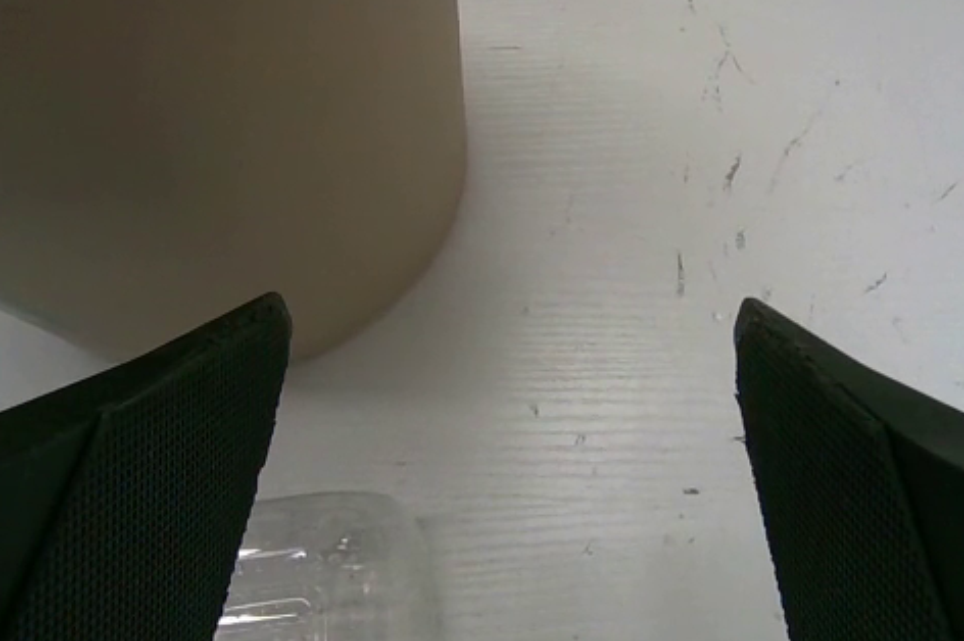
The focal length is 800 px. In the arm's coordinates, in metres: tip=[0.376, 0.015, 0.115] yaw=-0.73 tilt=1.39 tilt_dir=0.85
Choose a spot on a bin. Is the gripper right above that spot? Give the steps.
Bin: at (154, 13)
Going straight down, the gripper lands at: (528, 446)
Gap right in the picture ~ -0.048 m
Gap up in the picture ~ 0.023 m
Picture right, in the arm's axes = (cos(yaw), sin(yaw)) = (cos(-0.73), sin(-0.73)) = (0.745, -0.667)
Picture up, in the arm's axes = (-sin(yaw), cos(yaw)) = (0.667, 0.745)
Move = gap right * picture right + gap up * picture up = -0.048 * (0.745, -0.667) + 0.023 * (0.667, 0.745) = (-0.020, 0.049) m
New position = tip + move = (0.376, 0.015) + (-0.020, 0.049) = (0.356, 0.064) m
Length of the move = sqrt((-0.020)**2 + 0.049**2) = 0.053 m
Lined up (within 0.02 m)? 0.053 >= 0.02, so no
